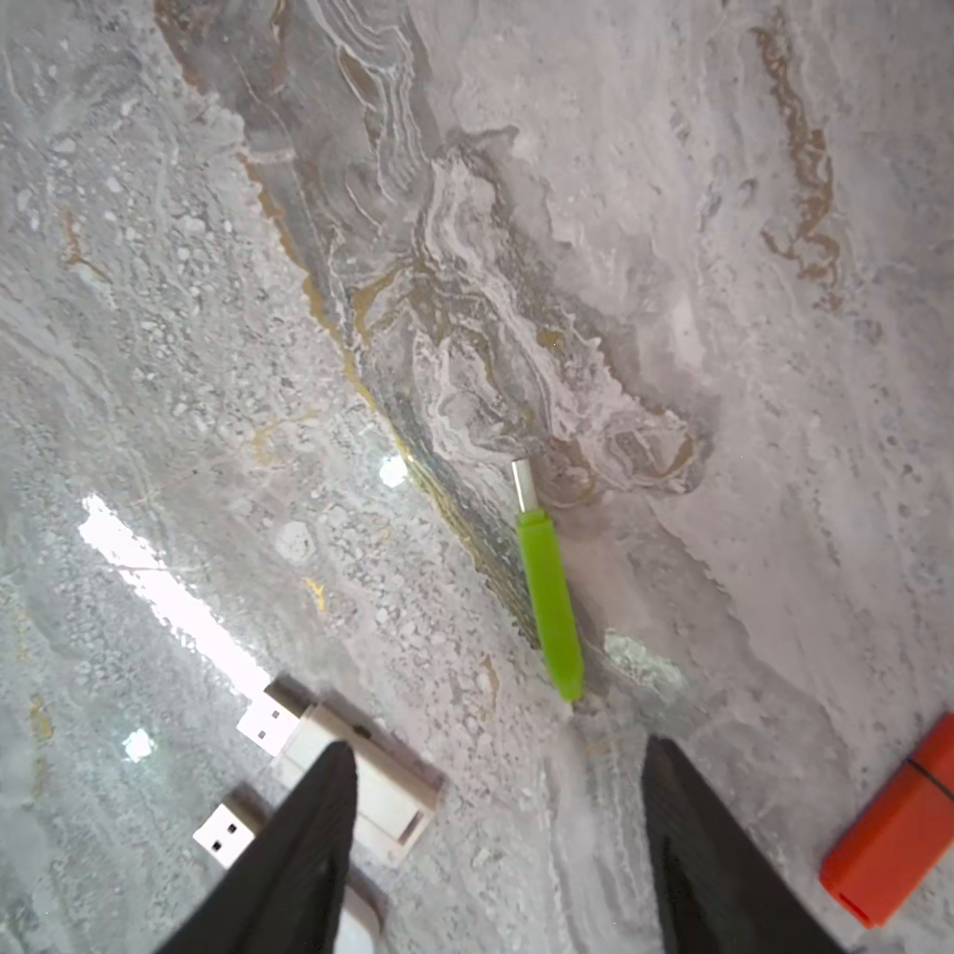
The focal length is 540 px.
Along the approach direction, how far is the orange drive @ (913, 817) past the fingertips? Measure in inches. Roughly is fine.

1 inch.

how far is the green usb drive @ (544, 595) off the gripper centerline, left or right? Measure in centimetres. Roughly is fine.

Approximately 1 centimetre to the right.

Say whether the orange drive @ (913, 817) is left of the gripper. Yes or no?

No

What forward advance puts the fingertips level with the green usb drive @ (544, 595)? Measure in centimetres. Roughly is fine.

Something like 4 centimetres.

